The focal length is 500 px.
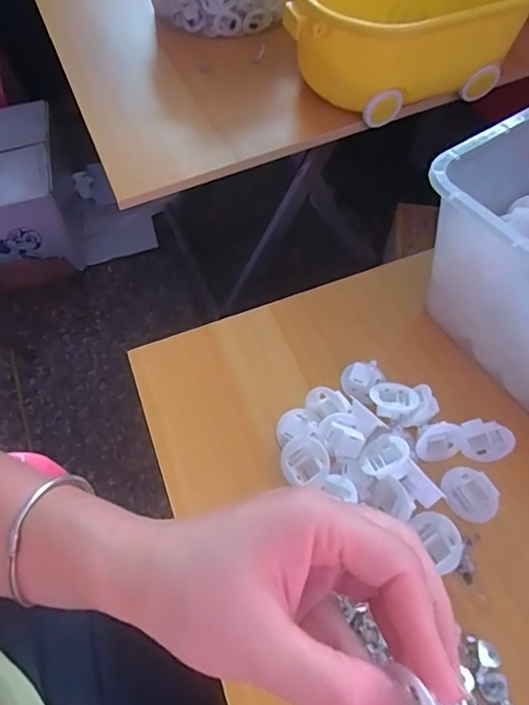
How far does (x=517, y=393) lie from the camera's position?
0.388 meters

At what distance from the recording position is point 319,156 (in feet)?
2.525

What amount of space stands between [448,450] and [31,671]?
31.7cm

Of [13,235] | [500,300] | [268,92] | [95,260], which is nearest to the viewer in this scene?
[500,300]

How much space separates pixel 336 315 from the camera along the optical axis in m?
0.452

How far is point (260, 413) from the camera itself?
1.319 feet

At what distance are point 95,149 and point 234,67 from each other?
965mm

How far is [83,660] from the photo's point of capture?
35.8 cm

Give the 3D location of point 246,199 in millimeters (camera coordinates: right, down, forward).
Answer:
(-47, -382, 1191)

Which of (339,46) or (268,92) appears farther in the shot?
(268,92)

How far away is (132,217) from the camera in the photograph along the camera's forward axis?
117.0cm

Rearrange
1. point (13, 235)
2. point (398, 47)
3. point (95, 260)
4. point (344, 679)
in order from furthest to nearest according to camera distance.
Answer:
point (95, 260) > point (13, 235) > point (398, 47) > point (344, 679)

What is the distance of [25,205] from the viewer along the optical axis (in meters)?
0.912

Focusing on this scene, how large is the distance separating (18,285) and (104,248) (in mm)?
212

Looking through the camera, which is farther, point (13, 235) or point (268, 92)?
point (13, 235)

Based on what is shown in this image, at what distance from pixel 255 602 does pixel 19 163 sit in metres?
1.078

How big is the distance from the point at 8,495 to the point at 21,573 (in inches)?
1.31

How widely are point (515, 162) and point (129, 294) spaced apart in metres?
0.827

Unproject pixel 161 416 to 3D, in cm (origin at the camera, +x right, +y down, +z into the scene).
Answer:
(-8.2, 4.8, 39.5)

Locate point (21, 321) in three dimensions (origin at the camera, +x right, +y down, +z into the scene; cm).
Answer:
(-54.5, -7.1, 106.6)

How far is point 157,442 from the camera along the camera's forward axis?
15.41 inches

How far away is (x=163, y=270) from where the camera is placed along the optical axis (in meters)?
1.099

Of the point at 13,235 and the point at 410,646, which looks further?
the point at 13,235
